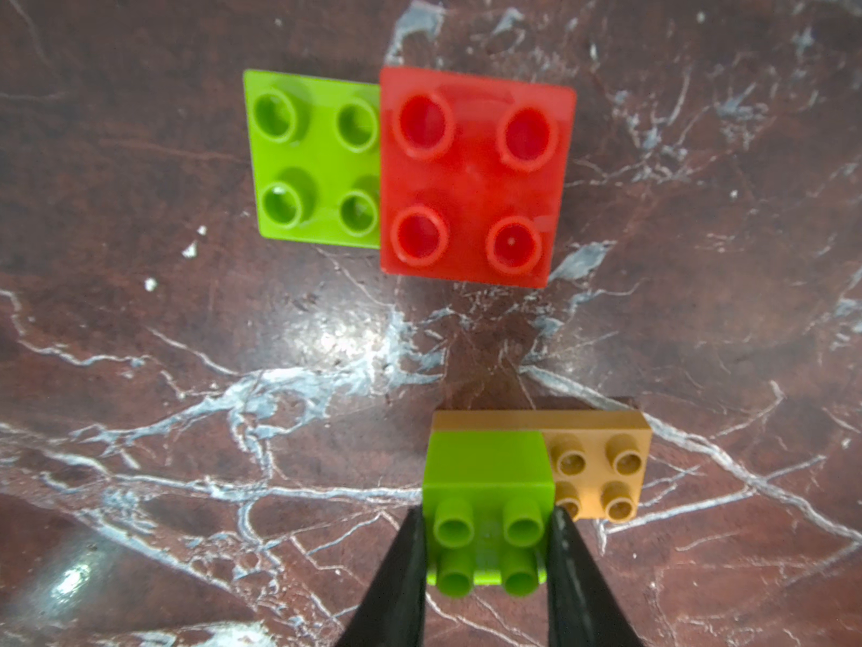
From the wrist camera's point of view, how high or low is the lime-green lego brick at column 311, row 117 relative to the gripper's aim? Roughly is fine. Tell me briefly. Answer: 89 millimetres up in the wrist view.
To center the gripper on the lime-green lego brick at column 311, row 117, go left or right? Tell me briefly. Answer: Left, I think.
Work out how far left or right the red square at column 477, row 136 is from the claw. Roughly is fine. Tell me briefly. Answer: About 2 millimetres left, I think.
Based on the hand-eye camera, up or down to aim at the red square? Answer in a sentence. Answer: It's up.
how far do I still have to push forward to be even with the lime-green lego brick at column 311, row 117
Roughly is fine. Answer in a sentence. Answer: I'd say 21 millimetres.
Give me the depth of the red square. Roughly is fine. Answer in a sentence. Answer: I'd say 60 millimetres.
